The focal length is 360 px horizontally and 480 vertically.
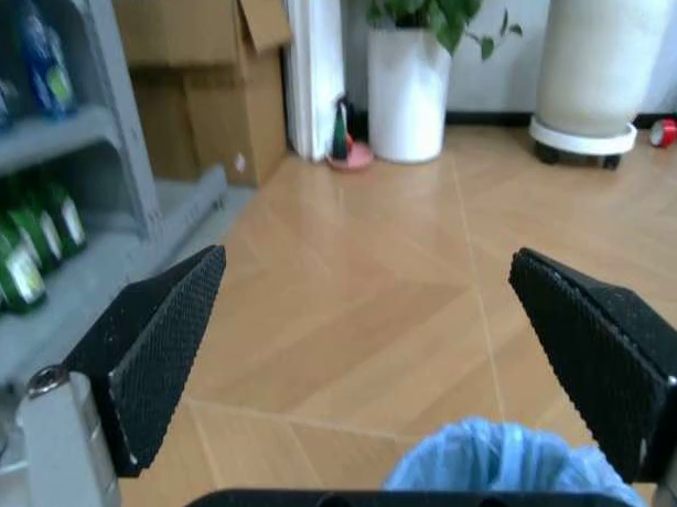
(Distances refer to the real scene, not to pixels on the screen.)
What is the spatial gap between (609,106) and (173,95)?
1609mm

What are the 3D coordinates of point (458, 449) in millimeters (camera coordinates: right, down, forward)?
(114, 140, 334)

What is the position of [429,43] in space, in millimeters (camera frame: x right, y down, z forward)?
(348, -602, 1344)

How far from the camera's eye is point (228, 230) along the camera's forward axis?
45.35 inches

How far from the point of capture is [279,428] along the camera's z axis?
2.087ft

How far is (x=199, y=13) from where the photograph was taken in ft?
3.78

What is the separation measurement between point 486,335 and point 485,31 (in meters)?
1.41

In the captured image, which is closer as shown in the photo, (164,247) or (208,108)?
(164,247)

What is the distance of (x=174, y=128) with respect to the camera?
133.6 centimetres

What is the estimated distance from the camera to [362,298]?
886mm

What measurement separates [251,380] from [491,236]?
776 mm

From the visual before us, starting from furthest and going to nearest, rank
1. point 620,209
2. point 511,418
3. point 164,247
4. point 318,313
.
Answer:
point 620,209
point 164,247
point 318,313
point 511,418

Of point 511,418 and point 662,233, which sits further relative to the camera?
point 662,233

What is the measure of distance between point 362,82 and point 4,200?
1470 millimetres

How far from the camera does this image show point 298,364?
741 mm

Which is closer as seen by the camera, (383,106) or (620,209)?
(620,209)

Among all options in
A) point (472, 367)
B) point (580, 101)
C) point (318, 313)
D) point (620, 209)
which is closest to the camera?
point (472, 367)

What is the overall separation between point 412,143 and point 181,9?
933 millimetres

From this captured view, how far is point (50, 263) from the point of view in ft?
2.58

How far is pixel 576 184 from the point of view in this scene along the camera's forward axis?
132.5 cm

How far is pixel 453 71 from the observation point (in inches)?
71.62

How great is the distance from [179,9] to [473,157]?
48.17 inches

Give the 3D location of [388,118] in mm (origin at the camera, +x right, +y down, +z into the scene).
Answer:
(212, -425, 1483)
